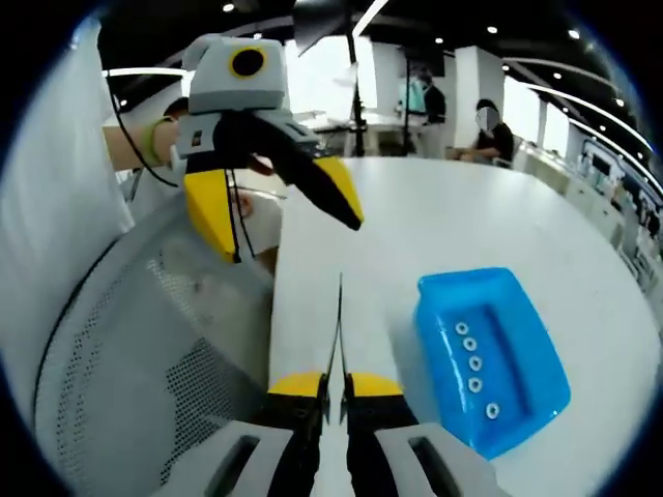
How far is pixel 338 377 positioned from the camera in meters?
0.18

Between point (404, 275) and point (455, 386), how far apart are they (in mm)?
163

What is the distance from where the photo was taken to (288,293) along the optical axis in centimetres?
25.6

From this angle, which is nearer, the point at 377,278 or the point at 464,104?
the point at 377,278

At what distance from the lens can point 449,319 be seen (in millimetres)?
209

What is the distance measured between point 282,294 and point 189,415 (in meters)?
0.18

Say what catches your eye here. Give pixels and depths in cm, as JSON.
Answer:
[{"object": "slim dark metal tweezers", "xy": [339, 320], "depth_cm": 22.3}]

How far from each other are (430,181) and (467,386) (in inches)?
19.80

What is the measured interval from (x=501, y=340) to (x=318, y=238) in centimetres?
28.8

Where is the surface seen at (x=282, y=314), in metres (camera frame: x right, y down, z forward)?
(-0.057, 0.054, 0.233)

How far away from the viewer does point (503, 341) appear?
0.576 feet

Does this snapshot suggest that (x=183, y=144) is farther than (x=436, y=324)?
No

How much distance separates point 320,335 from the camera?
21.2cm

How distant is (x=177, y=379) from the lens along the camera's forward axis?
0.15 meters

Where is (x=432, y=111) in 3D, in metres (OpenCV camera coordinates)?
(0.856, -1.342, 1.418)

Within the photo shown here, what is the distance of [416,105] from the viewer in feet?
4.31

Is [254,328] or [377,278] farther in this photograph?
[377,278]

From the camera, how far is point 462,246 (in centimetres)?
30.4
